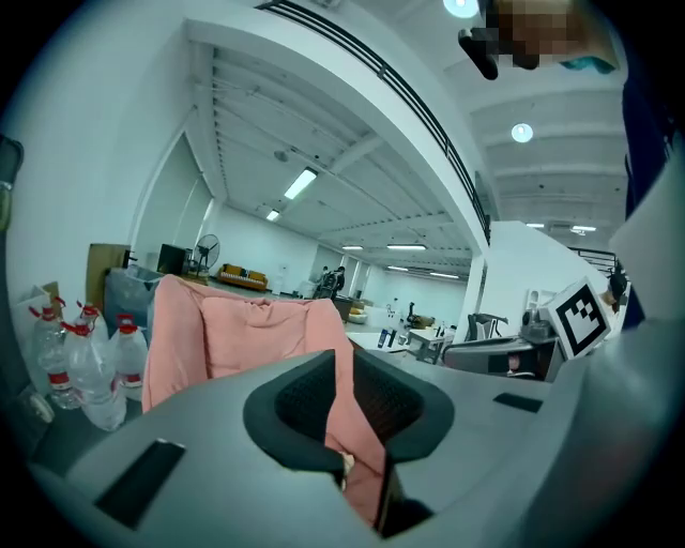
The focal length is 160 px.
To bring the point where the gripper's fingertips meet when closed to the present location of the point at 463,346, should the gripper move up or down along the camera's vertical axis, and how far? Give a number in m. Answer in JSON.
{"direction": "down", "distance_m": 0.036}

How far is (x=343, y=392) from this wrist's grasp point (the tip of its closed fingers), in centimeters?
55.0

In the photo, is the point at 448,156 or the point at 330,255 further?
the point at 330,255

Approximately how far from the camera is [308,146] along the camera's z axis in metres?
1.92

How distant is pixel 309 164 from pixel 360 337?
8.238 feet

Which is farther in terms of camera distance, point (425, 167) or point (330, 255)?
point (330, 255)

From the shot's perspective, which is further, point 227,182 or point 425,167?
point 227,182

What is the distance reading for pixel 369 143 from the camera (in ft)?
4.82

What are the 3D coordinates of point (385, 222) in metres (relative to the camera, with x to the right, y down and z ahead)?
(1.094, -1.251, 3.851)

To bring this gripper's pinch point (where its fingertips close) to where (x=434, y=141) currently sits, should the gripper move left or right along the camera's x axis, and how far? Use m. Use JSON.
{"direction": "right", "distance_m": 1.086}

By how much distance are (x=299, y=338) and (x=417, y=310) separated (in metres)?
6.01

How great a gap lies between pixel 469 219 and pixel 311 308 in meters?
2.96

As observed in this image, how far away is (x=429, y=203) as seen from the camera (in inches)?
99.38

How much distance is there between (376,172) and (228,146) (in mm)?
2566

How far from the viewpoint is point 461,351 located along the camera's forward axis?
14.7 cm

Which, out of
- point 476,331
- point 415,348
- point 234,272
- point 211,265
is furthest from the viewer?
point 234,272

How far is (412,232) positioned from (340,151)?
2.56m

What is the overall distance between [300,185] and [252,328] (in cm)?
259.4

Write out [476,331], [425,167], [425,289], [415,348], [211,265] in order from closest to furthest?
[425,167]
[476,331]
[415,348]
[211,265]
[425,289]

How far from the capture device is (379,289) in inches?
248.26

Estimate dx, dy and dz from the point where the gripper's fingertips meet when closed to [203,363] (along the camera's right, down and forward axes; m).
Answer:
(-0.375, 0.190, 0.209)

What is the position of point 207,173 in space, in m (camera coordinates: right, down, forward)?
(-2.763, -2.026, 2.447)

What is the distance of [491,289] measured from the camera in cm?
329.0

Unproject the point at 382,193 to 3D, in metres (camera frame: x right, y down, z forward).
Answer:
(0.729, -1.417, 2.681)

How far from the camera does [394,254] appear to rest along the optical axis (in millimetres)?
5527

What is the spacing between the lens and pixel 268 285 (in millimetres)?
5423

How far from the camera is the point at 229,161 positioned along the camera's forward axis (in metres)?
2.48
